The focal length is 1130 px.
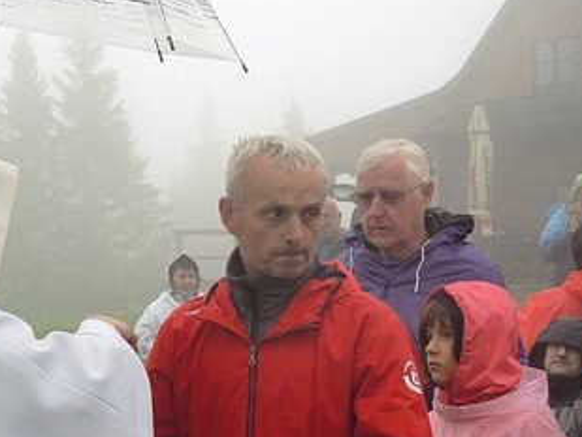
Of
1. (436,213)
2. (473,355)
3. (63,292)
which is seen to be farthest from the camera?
(63,292)

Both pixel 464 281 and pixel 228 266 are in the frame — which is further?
pixel 464 281

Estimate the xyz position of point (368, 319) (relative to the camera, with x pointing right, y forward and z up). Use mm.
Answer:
(200, 2931, -262)

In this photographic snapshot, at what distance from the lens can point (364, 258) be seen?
4.43 m

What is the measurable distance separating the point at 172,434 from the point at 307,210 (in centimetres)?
71

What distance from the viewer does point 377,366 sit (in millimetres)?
2851

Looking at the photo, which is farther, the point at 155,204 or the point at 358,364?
the point at 155,204

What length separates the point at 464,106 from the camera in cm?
2953

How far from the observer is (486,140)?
1963cm

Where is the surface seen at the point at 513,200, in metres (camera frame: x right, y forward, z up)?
(5.38, 27.84, 0.41)

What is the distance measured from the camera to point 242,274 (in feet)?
10.1

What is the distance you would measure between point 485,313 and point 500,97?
26.6 metres

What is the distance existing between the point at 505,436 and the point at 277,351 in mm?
1068

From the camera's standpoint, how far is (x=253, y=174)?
118 inches

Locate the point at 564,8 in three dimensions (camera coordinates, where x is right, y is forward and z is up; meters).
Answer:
(6.82, 29.16, 5.23)

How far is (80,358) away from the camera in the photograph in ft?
8.09

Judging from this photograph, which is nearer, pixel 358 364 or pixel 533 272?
pixel 358 364

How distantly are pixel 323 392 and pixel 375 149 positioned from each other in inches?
64.4

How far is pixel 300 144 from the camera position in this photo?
305cm

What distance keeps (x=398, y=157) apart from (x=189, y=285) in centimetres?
652

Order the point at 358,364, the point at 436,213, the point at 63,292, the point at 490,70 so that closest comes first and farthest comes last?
the point at 358,364
the point at 436,213
the point at 490,70
the point at 63,292

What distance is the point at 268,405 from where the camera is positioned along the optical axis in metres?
2.85

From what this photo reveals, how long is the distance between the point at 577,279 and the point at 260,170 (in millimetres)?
2939
